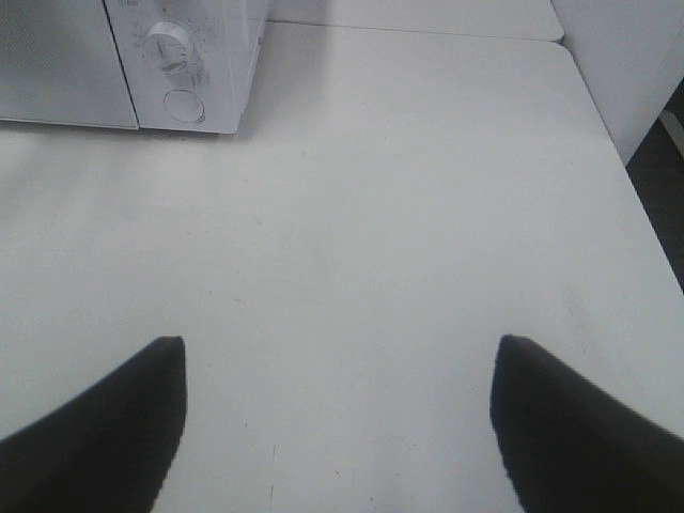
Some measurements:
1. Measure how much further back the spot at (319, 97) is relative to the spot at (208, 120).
8.6 cm
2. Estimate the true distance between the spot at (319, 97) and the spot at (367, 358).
31.4 cm
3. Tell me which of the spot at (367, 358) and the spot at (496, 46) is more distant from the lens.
The spot at (496, 46)
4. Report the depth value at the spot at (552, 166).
54.2 cm
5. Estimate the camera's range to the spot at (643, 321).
42.9 cm
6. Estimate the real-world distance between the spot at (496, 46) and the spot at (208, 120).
38.7 cm
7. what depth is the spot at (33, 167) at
49.4 cm
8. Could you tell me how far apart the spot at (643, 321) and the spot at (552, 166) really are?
18.1 cm
